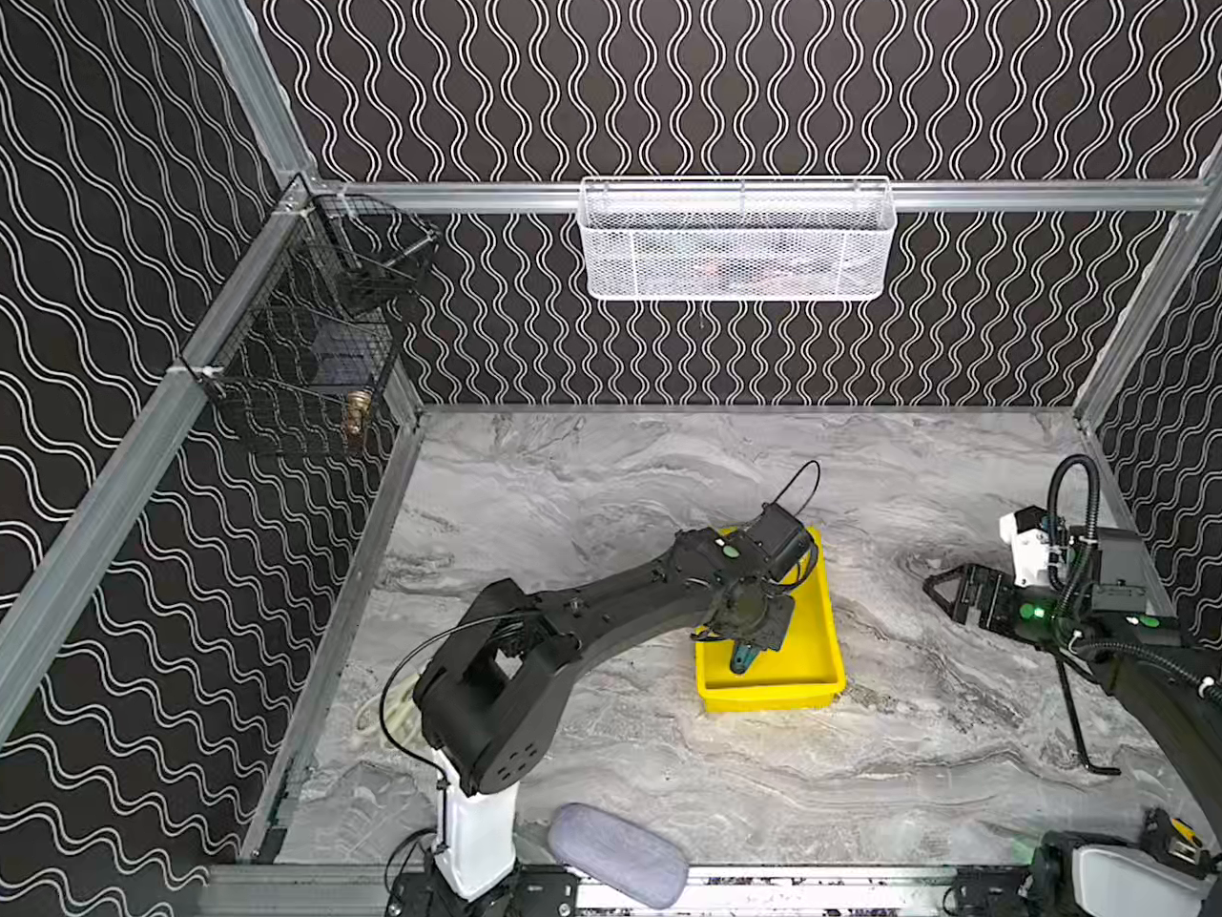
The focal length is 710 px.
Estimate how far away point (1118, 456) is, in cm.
119.7
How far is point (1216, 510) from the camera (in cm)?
94.1
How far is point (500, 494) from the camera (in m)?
1.126
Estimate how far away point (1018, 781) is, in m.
0.849
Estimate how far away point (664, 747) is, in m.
0.871
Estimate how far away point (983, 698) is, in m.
0.908
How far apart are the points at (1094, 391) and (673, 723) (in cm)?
89.2
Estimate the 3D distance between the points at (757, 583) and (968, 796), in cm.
41.4
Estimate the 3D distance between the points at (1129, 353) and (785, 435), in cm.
56.5
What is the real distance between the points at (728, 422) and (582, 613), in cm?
72.4
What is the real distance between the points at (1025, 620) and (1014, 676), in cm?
22.8
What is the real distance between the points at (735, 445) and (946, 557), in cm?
37.9
